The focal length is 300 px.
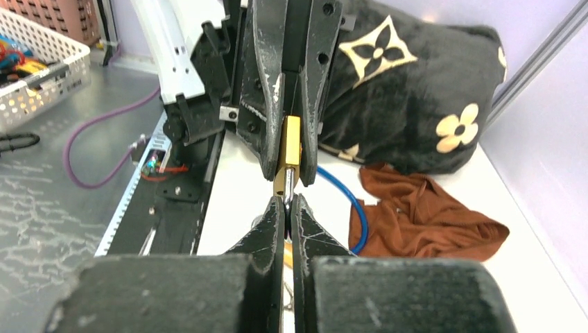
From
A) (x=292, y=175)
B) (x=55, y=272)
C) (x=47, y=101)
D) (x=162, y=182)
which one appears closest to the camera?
(x=292, y=175)

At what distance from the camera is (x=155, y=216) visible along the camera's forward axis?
46.9cm

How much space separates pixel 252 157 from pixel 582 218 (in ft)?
2.216

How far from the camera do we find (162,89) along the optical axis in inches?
17.41

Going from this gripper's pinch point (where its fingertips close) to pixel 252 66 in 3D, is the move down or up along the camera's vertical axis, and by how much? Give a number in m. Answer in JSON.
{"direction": "up", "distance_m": 0.085}

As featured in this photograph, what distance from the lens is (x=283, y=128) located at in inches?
6.36

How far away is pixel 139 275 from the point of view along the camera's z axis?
1.31 inches

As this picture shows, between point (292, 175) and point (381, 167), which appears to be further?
point (381, 167)

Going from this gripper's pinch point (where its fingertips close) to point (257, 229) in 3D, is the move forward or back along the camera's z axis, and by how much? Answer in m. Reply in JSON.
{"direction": "back", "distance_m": 0.051}

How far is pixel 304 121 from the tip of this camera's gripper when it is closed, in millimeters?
46

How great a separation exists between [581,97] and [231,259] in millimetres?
883

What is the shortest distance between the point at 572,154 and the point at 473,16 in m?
0.369

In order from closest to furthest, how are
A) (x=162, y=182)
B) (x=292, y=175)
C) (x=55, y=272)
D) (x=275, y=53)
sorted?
(x=292, y=175), (x=275, y=53), (x=55, y=272), (x=162, y=182)

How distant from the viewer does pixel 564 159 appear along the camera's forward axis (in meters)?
0.650

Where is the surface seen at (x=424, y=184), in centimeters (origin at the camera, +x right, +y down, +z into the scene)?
(27.1, 3.6, 61.7)

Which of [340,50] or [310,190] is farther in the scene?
[310,190]

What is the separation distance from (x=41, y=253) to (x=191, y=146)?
249mm

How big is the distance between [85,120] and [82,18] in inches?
10.57

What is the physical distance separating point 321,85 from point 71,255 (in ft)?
1.386

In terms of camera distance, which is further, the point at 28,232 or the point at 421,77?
the point at 421,77

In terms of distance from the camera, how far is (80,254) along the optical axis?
1.331 ft

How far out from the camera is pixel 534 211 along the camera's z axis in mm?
693

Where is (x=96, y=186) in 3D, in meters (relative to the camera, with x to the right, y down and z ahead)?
(-0.292, 0.028, 0.443)

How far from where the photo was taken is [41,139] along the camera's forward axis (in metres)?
0.515

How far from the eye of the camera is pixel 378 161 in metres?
0.646

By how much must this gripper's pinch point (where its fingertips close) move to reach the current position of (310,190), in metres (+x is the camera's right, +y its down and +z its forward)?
(0.038, 0.028, 0.437)

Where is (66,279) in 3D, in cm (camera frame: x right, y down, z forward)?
(-29.1, 14.4, 38.2)
